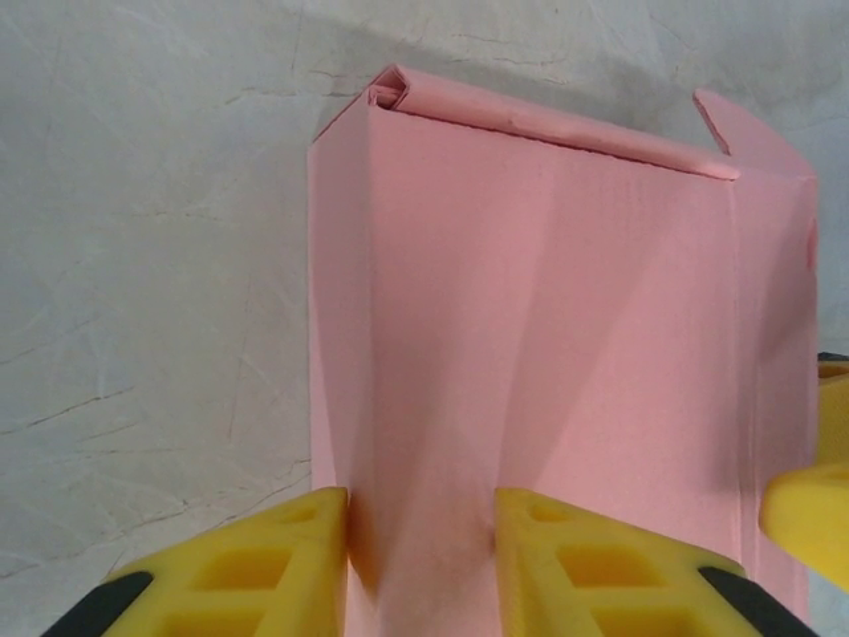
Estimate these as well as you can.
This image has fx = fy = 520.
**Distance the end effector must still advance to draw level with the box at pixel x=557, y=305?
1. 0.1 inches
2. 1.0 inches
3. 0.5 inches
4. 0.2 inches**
2

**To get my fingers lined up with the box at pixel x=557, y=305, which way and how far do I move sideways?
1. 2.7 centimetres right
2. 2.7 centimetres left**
1

